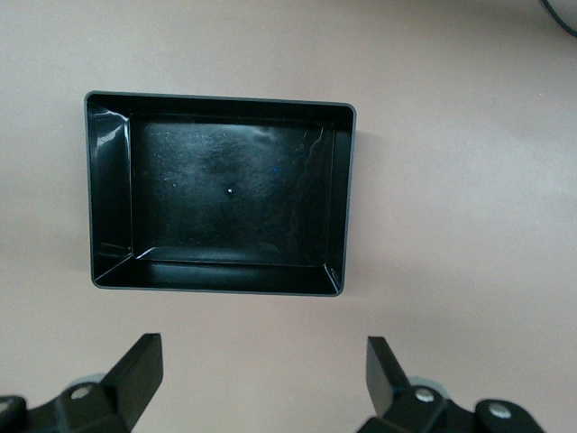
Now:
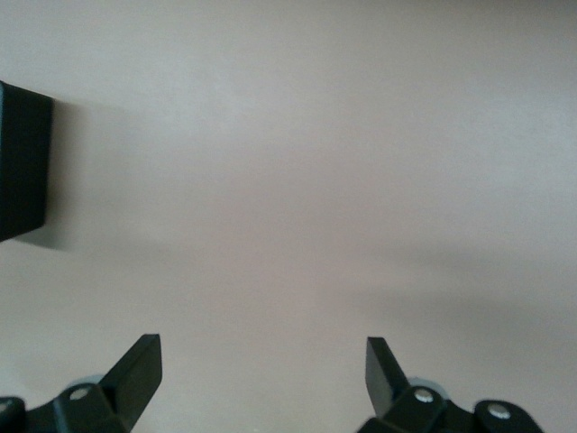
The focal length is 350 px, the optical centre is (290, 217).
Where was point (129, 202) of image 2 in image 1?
[40, 189]
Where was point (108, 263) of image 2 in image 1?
[7, 255]
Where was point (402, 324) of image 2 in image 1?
[324, 335]
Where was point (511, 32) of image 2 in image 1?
[442, 63]
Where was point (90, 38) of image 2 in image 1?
out of view
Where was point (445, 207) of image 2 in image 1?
[373, 222]
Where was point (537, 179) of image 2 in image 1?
[457, 203]
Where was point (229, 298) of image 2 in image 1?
[147, 301]
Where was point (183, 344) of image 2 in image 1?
[90, 349]
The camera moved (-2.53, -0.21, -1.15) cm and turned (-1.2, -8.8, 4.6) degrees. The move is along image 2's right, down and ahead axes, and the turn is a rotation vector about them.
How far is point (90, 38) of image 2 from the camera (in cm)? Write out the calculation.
Same point in image 1: out of view, so can't triangulate
Estimated depth ≈ 54.1 cm
